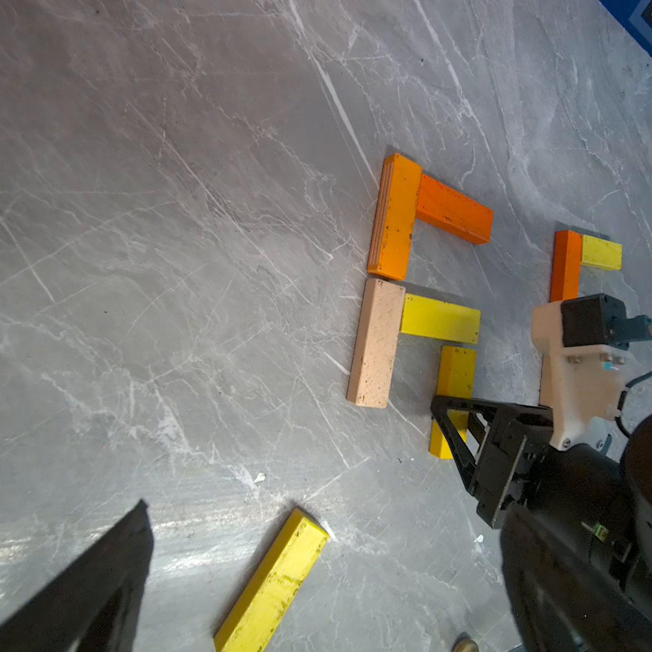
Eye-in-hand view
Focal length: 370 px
Robot, is the tan plank at pixel [375, 344] under 35 cm from your finger tips? Write 1 for yes and 0 for no.
=> 1
